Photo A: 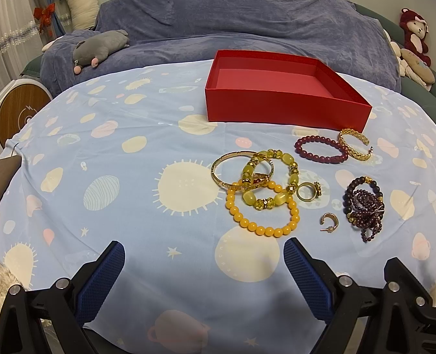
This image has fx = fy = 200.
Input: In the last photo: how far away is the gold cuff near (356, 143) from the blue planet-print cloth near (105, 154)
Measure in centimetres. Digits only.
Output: 34.3
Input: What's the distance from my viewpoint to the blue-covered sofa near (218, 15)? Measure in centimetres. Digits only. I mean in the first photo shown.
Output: 96.5
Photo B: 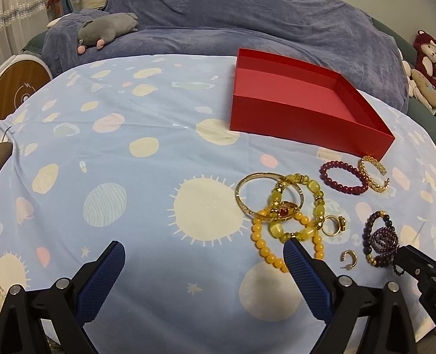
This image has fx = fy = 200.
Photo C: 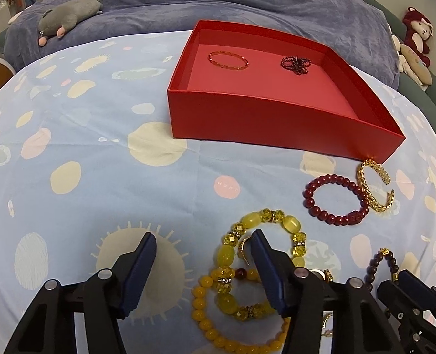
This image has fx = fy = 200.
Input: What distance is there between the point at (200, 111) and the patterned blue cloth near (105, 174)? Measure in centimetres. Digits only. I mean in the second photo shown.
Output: 14.9
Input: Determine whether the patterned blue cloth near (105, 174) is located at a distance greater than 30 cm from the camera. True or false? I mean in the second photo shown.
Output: false
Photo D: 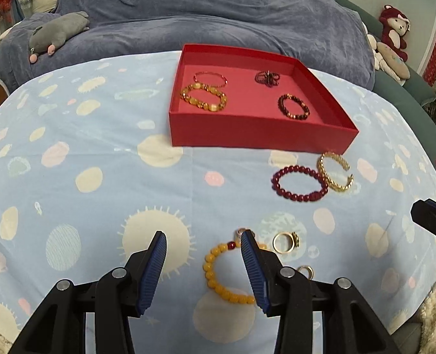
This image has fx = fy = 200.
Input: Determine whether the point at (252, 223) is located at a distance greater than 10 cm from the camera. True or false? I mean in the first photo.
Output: true
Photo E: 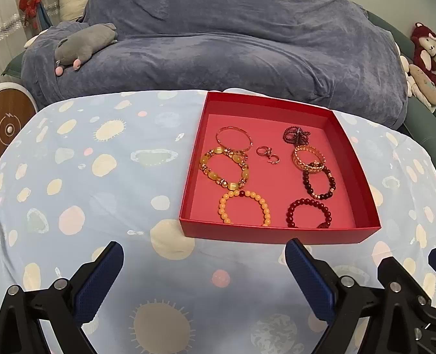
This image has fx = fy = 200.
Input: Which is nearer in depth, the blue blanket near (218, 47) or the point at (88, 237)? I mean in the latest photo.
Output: point at (88, 237)
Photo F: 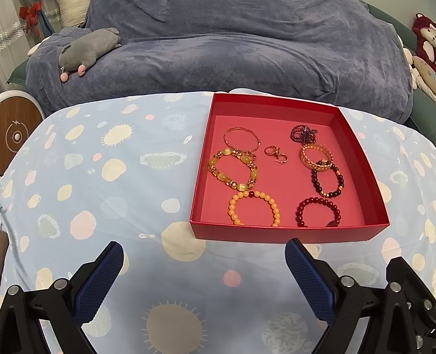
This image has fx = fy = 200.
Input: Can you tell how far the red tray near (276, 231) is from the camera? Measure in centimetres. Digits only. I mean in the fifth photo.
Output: 18.2
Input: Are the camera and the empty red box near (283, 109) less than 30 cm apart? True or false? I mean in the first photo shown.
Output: true
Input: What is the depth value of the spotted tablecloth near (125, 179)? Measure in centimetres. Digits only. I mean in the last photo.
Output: 27.5
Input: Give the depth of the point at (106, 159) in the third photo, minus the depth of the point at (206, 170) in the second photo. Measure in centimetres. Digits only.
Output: -4.7
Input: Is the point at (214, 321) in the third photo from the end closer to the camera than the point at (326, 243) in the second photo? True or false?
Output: true
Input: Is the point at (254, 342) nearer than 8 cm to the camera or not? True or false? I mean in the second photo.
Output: false
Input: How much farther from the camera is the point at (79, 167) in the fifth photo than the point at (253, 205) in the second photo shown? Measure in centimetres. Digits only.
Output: 10.0
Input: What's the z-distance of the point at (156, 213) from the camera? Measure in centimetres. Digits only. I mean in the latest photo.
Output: 24.3
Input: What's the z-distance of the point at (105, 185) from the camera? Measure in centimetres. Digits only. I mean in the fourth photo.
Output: 18.3
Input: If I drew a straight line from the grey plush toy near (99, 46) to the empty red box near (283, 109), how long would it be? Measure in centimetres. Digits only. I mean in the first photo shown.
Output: 115.2
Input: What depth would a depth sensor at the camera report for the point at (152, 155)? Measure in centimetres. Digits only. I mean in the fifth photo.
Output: 29.3
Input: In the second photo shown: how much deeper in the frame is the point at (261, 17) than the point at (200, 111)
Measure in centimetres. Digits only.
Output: 65.2
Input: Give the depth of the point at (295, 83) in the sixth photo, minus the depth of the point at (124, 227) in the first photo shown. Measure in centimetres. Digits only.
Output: 58.3
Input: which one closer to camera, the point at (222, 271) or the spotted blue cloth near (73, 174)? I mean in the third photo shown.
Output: point at (222, 271)
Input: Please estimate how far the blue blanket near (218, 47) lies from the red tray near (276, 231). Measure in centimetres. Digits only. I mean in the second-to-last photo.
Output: 85.0
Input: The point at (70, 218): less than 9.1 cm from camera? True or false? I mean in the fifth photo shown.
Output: false
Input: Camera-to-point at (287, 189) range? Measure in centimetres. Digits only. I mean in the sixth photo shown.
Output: 26.3
